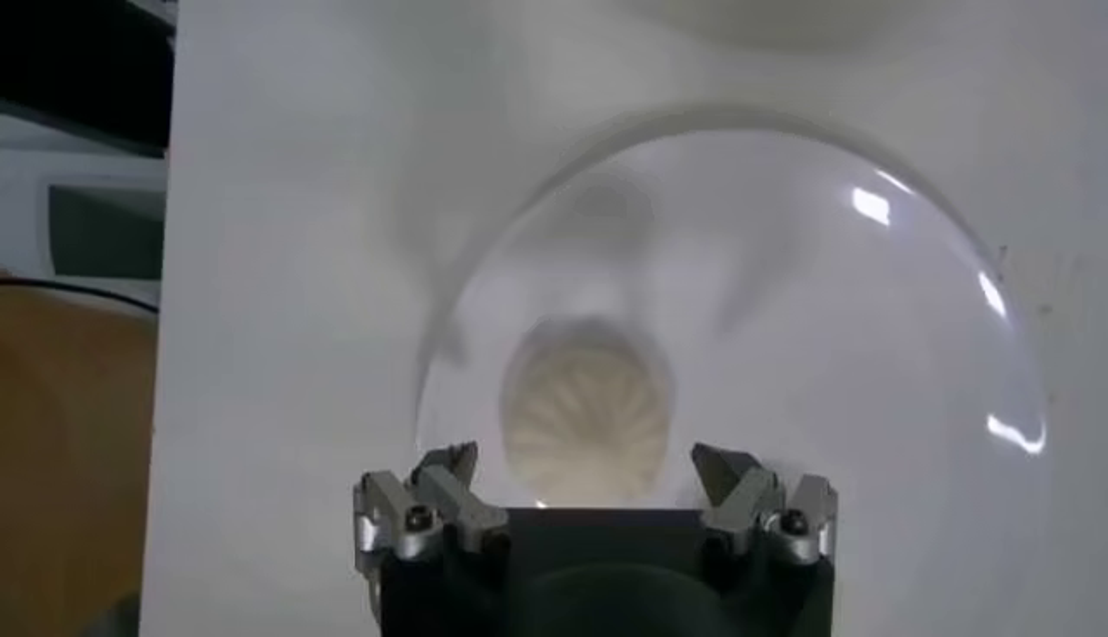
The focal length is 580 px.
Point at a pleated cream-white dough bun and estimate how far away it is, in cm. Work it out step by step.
Pixel: (586, 414)
Endpoints: (502, 425), (667, 425)
Size in pixels = 667 - 502 = 165 px
Physical size ≈ 8.3 cm
Distance from the camera = focal length * physical size / size in pixels = 580 * 8.3 / 165 = 29.2 cm
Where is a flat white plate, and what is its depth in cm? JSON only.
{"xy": [901, 328], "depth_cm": 30.2}
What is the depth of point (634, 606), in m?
0.12
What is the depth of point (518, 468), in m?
0.28
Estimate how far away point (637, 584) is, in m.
0.13
